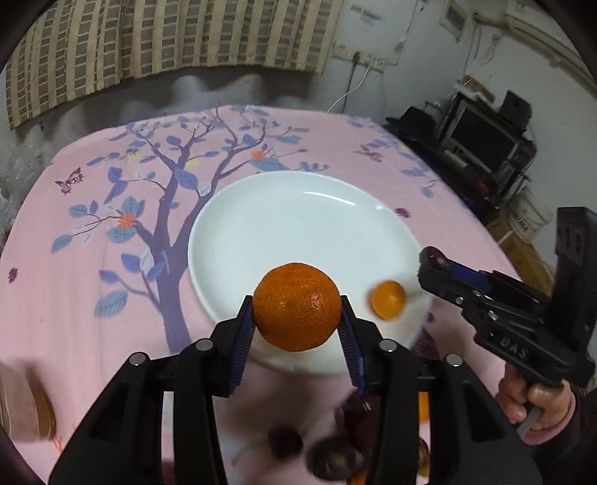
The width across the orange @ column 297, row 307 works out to 4.2cm.
